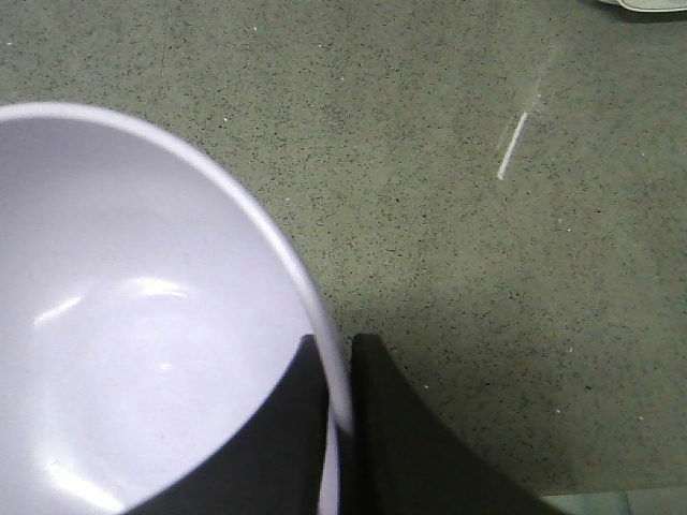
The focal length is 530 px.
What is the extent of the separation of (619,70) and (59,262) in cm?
54.4

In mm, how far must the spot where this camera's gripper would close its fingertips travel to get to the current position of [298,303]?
24

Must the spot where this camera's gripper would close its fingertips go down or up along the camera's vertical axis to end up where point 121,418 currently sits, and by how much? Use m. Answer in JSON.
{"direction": "down", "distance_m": 0.022}

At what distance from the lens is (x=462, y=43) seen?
54.8cm

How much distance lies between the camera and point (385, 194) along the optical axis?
0.463 m

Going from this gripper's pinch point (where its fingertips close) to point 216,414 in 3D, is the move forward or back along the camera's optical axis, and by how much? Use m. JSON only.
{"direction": "forward", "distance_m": 0.033}

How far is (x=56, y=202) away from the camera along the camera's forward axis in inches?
5.89

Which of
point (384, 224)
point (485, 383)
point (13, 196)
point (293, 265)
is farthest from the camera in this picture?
point (384, 224)

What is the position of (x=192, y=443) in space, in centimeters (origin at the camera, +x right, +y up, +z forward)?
(-4.4, -5.8, 15.3)

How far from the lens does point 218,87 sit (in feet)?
1.691

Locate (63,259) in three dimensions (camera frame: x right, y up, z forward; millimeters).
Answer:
(-84, -6, 160)

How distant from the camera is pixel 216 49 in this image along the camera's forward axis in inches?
21.17

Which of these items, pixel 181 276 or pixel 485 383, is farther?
pixel 485 383

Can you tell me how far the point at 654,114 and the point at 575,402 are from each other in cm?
29.3

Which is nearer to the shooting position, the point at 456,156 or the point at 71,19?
the point at 456,156

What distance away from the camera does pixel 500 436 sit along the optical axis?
1.236 ft

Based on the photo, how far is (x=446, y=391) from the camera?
1.282 feet

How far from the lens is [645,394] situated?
0.390 meters

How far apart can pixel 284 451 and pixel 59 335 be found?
0.390 ft

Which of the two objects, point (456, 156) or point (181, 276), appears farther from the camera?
point (456, 156)

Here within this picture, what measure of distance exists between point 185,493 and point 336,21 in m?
0.559

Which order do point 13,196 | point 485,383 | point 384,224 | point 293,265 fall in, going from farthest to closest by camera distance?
point 384,224, point 485,383, point 13,196, point 293,265

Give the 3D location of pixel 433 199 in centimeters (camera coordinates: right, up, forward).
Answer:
(7.6, 3.6, 46.3)

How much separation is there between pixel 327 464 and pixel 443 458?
0.045 meters

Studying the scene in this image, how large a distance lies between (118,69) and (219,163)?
6.21 inches

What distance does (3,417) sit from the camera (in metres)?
0.154

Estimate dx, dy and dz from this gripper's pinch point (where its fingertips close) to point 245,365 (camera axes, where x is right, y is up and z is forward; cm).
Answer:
(-2.9, -0.6, 3.3)
